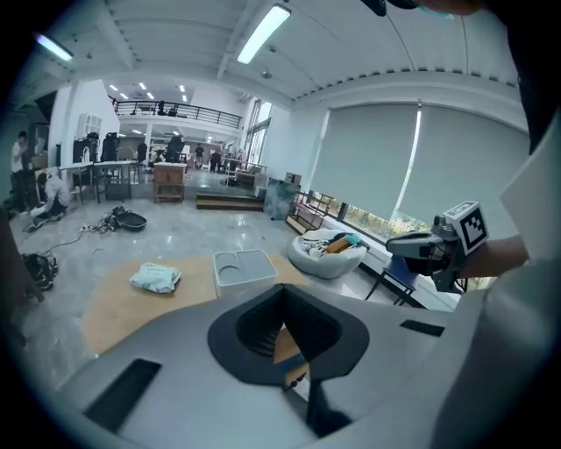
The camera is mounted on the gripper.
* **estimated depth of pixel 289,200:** 270cm.
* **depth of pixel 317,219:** 238cm.
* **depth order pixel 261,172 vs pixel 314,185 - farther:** Pixel 261,172.
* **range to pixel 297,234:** 239cm.
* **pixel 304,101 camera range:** 250cm.
